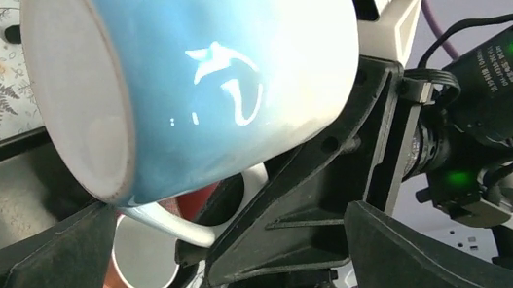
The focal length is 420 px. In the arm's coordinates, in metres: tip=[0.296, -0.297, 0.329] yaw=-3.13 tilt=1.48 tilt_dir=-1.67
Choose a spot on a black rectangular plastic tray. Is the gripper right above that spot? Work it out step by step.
Black rectangular plastic tray: pixel (28, 191)
Spot straight below the gripper: (172, 225)
Gap right in the picture ≈ 0.052 m (measured parallel to the ground, though from here the point appears left of the landing spot)
Gap up in the picture ≈ 0.124 m
Picture right, in the arm's axes = (cos(yaw), sin(yaw)) = (cos(-3.13), sin(-3.13)) = (-1.000, -0.012)
Picture up, in the arm's axes = (-sin(yaw), cos(yaw)) = (0.012, -1.000)
Move = gap right × picture right + gap up × picture up = 0.052 × (-1.000, -0.012) + 0.124 × (0.012, -1.000) = (-0.051, -0.125) m
Target = tip + move = (0.296, -0.297) + (-0.051, -0.125) = (0.245, -0.422) m
Length of the move = √((-0.051)² + (-0.125)²) = 0.135 m
Lined up (within 0.02 m)? 0.135 ≥ 0.02, so no
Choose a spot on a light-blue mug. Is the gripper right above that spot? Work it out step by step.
Light-blue mug: pixel (189, 21)
Spot straight below the gripper: (172, 225)
Gap right in the picture ≈ -0.060 m (measured parallel to the ground, though from here the point appears right of the landing spot)
Gap up in the picture ≈ 0.015 m
Picture right, in the arm's axes = (cos(yaw), sin(yaw)) = (cos(-3.13), sin(-3.13)) = (-1.000, -0.012)
Picture up, in the arm's axes = (-sin(yaw), cos(yaw)) = (0.012, -1.000)
Move = gap right × picture right + gap up × picture up = -0.060 × (-1.000, -0.012) + 0.015 × (0.012, -1.000) = (0.060, -0.014) m
Target = tip + move = (0.296, -0.297) + (0.060, -0.014) = (0.356, -0.311) m
Length of the move = √(0.060² + (-0.014)²) = 0.062 m
Lined up (within 0.02 m)? 0.062 ≥ 0.02, so no
